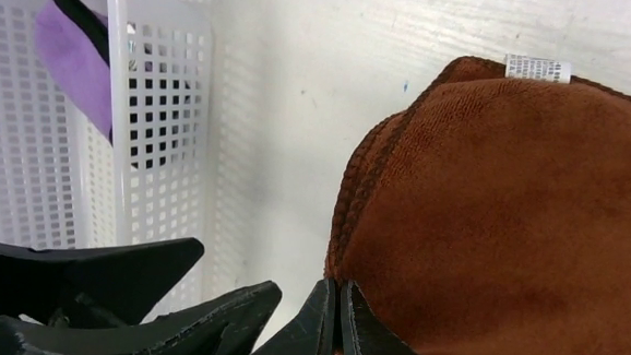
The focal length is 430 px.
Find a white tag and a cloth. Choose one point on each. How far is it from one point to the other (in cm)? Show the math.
White tag: pixel (522, 67), depth ≈ 21.5 cm
Cloth: pixel (507, 223), depth ≈ 19.8 cm
Difference in the image plane ≈ 8.1 cm
Depth difference = 21.5 − 19.8 = 1.7 cm
Distance = √(difference in the image plane² + depth difference²) = √(8.1² + 1.7²) = 8.3 cm
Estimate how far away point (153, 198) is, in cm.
30.3
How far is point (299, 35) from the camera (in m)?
0.29
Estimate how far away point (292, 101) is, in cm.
30.7
